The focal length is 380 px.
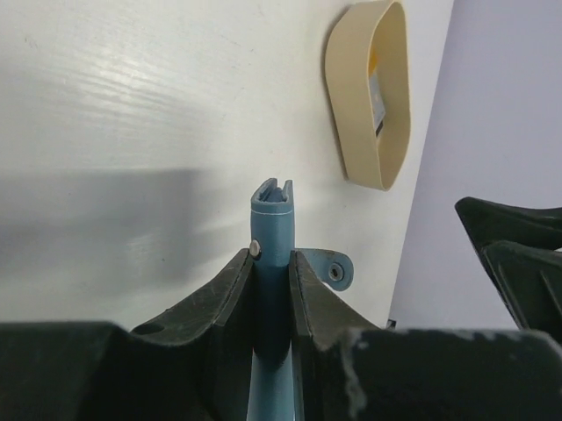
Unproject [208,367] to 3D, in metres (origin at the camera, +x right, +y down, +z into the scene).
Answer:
(-0.012, 0.025, 0.061)

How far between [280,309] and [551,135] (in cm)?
69.3

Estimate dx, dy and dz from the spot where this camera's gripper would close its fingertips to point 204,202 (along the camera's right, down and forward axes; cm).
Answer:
(-4.7, -2.4, 9.6)

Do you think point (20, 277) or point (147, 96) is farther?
point (147, 96)

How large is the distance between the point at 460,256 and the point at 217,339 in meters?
0.742

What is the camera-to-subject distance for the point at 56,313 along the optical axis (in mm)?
177

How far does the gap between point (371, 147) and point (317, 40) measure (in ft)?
0.359

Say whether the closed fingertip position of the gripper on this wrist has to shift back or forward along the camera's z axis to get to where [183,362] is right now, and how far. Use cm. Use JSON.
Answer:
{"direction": "back", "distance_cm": 10.1}

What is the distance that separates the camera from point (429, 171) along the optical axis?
0.736 metres

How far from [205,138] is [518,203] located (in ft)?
2.063

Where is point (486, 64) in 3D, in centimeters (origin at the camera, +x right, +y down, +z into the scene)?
(36.7, -26.0, 67.0)

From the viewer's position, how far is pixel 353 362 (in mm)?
32

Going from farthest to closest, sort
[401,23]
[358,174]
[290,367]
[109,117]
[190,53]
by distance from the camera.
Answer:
[358,174] → [401,23] → [190,53] → [109,117] → [290,367]

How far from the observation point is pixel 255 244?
125 millimetres

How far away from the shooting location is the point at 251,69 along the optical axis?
0.256 m

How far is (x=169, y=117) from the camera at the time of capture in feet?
0.683

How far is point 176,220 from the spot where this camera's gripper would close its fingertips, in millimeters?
100

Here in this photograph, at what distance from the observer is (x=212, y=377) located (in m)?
0.064

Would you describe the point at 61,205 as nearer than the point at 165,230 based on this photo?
Yes

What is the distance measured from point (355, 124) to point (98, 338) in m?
0.344

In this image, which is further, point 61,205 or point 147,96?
point 147,96

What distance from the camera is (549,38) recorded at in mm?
617

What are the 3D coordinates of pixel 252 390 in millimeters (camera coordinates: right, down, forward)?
(-9, 60, 125)

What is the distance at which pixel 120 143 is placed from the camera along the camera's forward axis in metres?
0.187

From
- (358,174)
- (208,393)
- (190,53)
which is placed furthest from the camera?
(358,174)

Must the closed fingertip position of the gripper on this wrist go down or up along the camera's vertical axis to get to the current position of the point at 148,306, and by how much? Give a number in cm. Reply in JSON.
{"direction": "down", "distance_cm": 3.8}

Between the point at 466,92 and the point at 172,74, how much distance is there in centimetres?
64.6
